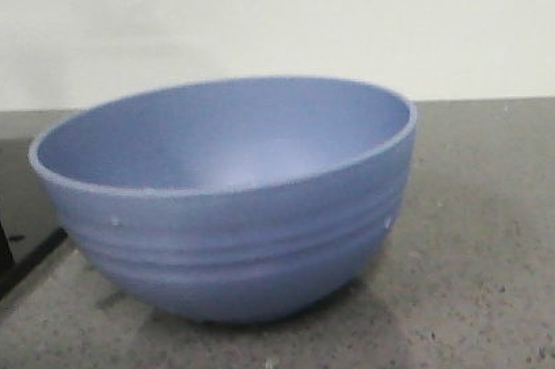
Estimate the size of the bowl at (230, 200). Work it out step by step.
Actual span ≈ 12.0 cm
Opposite edges: (56, 206), (402, 195)
Span in pixels = √((402 − 56)² + (206 − 195)²) = 346 px
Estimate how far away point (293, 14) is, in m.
0.535
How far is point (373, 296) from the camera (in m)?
0.283
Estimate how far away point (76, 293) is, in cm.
29.8
